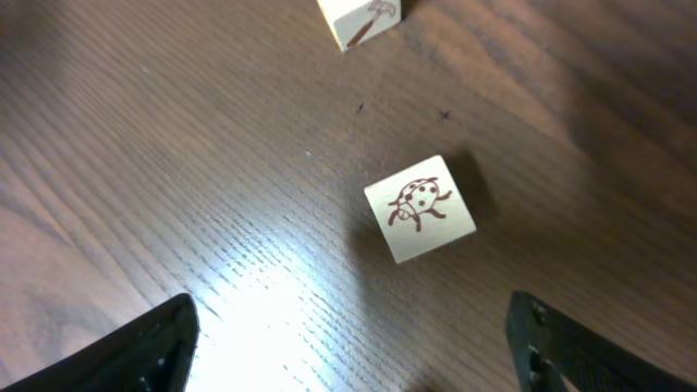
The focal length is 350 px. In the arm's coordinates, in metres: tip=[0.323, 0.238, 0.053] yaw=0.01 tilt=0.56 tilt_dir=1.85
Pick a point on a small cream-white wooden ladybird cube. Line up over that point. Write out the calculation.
Small cream-white wooden ladybird cube: pixel (415, 199)
Where the gripper would land: (368, 289)
Error right in the image ≈ 0.020 m
Error up in the image ≈ 0.037 m
Image right, in the arm's axes = (cos(yaw), sin(yaw)) = (cos(0.01), sin(0.01)) = (1.000, 0.010)
Image up, in the arm's axes = (-sin(yaw), cos(yaw)) = (-0.010, 1.000)
Move = error right × image right + error up × image up = 0.020 × (1.000, 0.010) + 0.037 × (-0.010, 1.000) = (0.020, 0.037) m
New position = tip + move = (0.323, 0.238) + (0.020, 0.037) = (0.343, 0.275) m
Distance to move = √(0.020² + 0.037²) = 0.042 m
Lined up already (within 0.02 m)? 0.042 ≥ 0.02, so no
